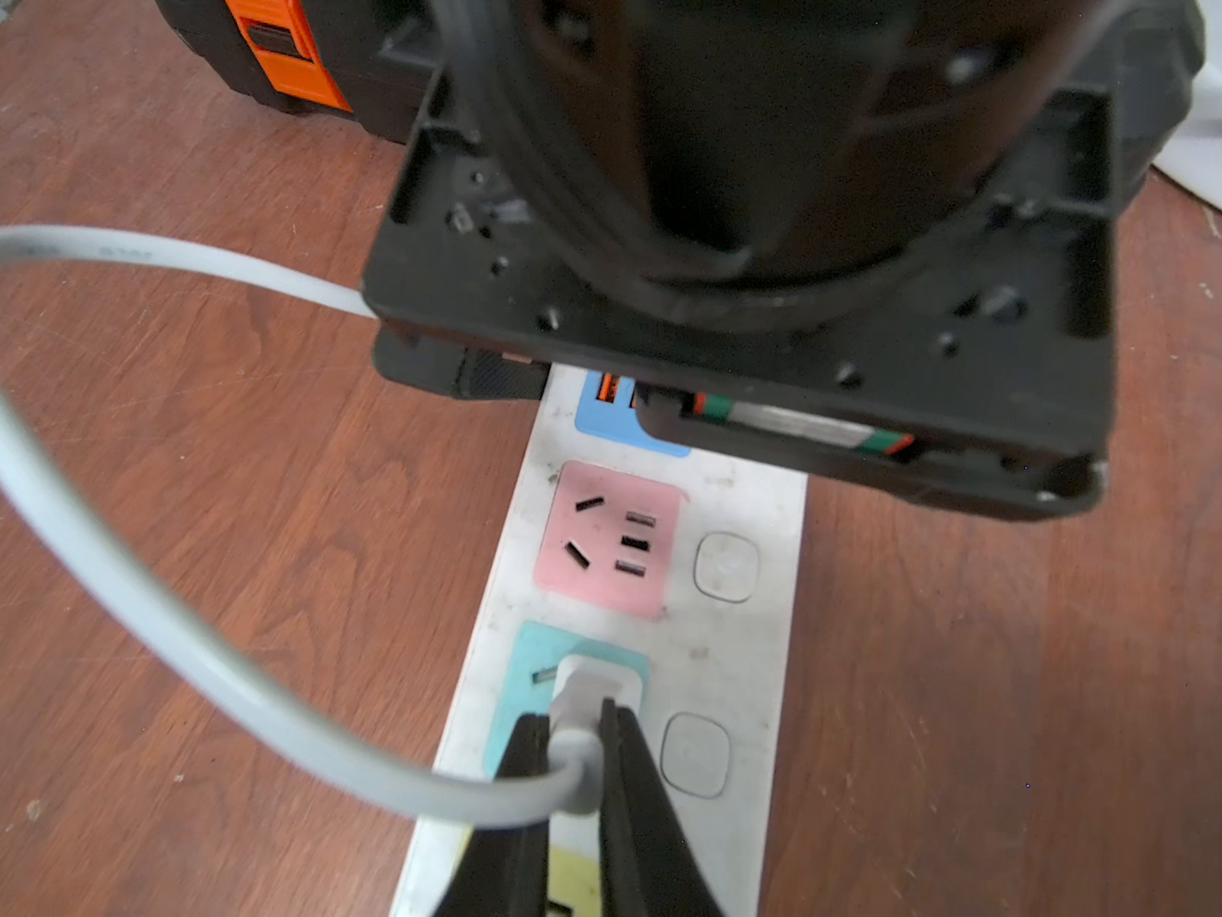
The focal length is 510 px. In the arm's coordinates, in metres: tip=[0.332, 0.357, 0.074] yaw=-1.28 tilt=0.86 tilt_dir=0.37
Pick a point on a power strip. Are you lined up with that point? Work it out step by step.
Power strip: pixel (706, 654)
Going straight down, the gripper lands at: (586, 747)
Gap right in the image ≈ 0.027 m
Gap up in the image ≈ 0.017 m
Image right, in the arm's axes = (cos(yaw), sin(yaw)) = (cos(-1.28), sin(-1.28)) = (0.287, -0.958)
Image up, in the arm's axes = (-sin(yaw), cos(yaw)) = (0.958, 0.287)
Move = gap right · image right + gap up · image up = 0.027 · (0.287, -0.958) + 0.017 · (0.958, 0.287) = (0.024, -0.021) m
Target = tip + move = (0.332, 0.357) + (0.024, -0.021) = (0.356, 0.336) m
Length of the move = √(0.024² + (-0.021)²) = 0.032 m
Lined up (within 0.02 m)? 0.032 ≥ 0.02, so no
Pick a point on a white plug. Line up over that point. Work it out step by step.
White plug: pixel (580, 679)
Going straight down, the gripper lands at: (586, 747)
Gap right in the image ≈ -0.002 m
Gap up in the image ≈ 0.011 m
Image right, in the arm's axes = (cos(yaw), sin(yaw)) = (cos(-1.28), sin(-1.28)) = (0.287, -0.958)
Image up, in the arm's axes = (-sin(yaw), cos(yaw)) = (0.958, 0.287)
Move = gap right · image right + gap up · image up = -0.002 · (0.287, -0.958) + 0.011 · (0.958, 0.287) = (0.010, 0.005) m
Target = tip + move = (0.332, 0.357) + (0.010, 0.005) = (0.342, 0.362) m
Length of the move = √(0.010² + 0.005²) = 0.011 m
Lined up to begin with (within 0.02 m)? 0.011 < 0.02, so yes
